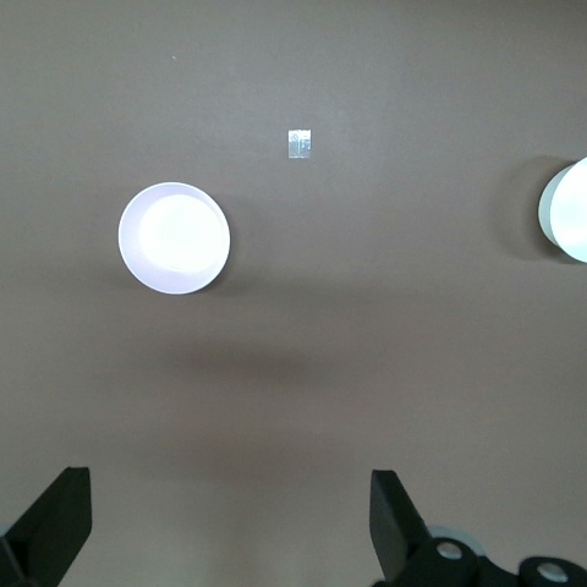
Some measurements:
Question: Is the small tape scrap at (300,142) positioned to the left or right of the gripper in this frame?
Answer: It's right for the small tape scrap at (300,142).

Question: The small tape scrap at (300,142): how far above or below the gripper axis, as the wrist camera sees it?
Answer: Looks like 20.4cm up.

